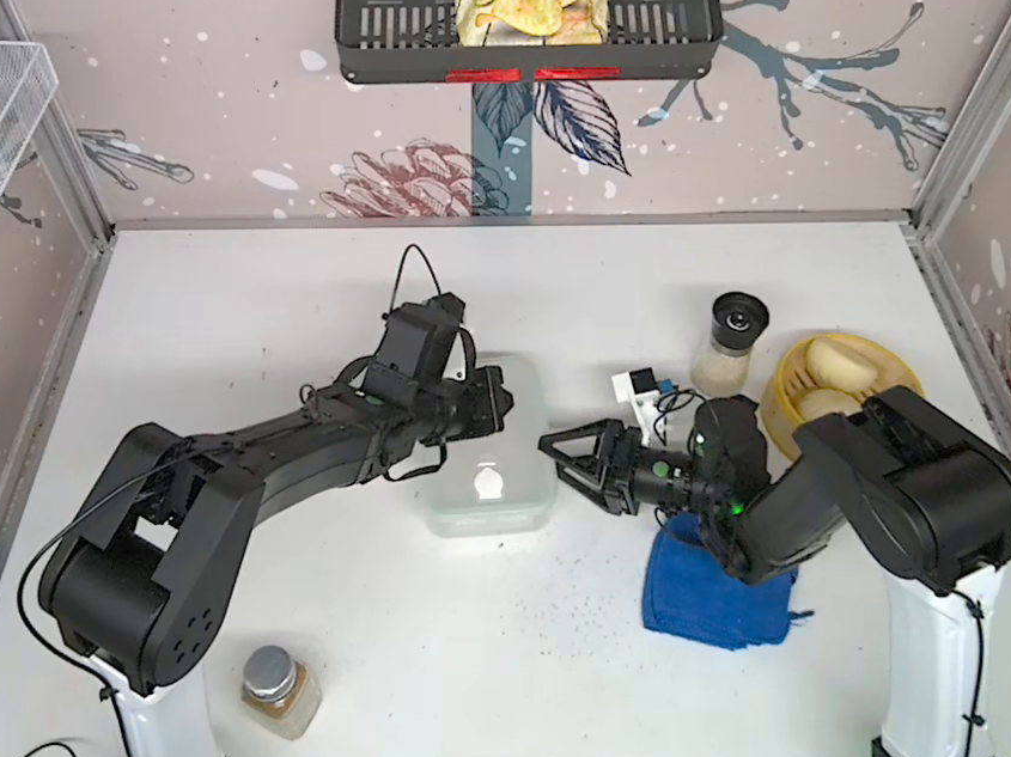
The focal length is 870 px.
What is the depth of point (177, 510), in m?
0.550
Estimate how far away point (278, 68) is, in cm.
110.1
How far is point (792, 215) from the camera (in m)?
1.275
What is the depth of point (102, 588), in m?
0.494
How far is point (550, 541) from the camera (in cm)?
93.1
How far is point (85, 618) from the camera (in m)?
0.497
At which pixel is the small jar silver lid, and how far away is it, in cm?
(270, 673), 74.0 cm
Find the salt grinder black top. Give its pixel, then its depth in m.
(740, 319), 0.977 m
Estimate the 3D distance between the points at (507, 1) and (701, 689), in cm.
70.4
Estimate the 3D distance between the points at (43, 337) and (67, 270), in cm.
11.5
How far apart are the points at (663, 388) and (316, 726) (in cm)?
47.8
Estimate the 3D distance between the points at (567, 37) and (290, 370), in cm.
51.5
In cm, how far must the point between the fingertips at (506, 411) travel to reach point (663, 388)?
17.0
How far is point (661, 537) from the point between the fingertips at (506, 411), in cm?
20.8
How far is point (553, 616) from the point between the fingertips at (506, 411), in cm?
21.4
